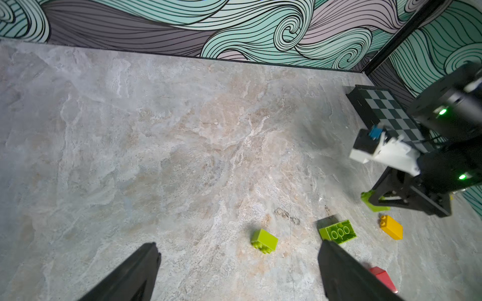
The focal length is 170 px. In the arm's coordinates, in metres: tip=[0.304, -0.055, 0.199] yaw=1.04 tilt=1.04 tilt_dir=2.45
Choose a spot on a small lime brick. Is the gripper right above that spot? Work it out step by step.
Small lime brick: pixel (263, 240)
Where the gripper would land: (205, 258)
Error right in the image ≈ 0.086 m
Error up in the image ≈ 0.021 m
Image right, in the arm's axes = (cos(yaw), sin(yaw)) = (cos(1.04), sin(1.04)) = (0.506, 0.862)
Image up, in the arm's axes = (-sin(yaw), cos(yaw)) = (-0.862, 0.506)
Move = error right × image right + error up × image up = 0.086 × (0.506, 0.862) + 0.021 × (-0.862, 0.506) = (0.025, 0.085) m
Target = tip + move = (0.304, -0.055) + (0.025, 0.085) = (0.329, 0.030) m
Distance to move = √(0.025² + 0.085²) = 0.089 m
Lined up (within 0.02 m)? 0.089 ≥ 0.02, so no
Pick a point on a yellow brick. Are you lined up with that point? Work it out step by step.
Yellow brick: pixel (390, 226)
Where the gripper would land: (205, 258)
Error right in the image ≈ 0.397 m
Error up in the image ≈ 0.058 m
Image right, in the arm's axes = (cos(yaw), sin(yaw)) = (cos(1.04), sin(1.04)) = (0.506, 0.862)
Image up, in the arm's axes = (-sin(yaw), cos(yaw)) = (-0.862, 0.506)
Move = error right × image right + error up × image up = 0.397 × (0.506, 0.862) + 0.058 × (-0.862, 0.506) = (0.151, 0.372) m
Target = tip + move = (0.304, -0.055) + (0.151, 0.372) = (0.455, 0.317) m
Distance to move = √(0.151² + 0.372²) = 0.401 m
Lined up (within 0.02 m)? 0.401 ≥ 0.02, so no
